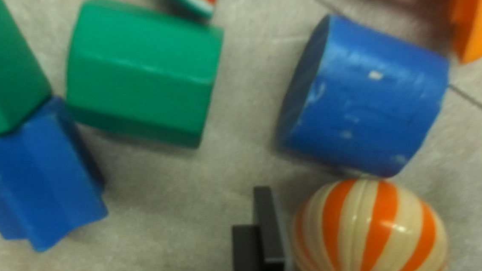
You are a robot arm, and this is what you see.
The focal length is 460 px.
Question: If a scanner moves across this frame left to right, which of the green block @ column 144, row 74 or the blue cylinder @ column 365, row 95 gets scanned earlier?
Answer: the green block

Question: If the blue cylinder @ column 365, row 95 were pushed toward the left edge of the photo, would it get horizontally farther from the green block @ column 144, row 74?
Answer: no

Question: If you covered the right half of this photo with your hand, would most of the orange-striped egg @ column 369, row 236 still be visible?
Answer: no

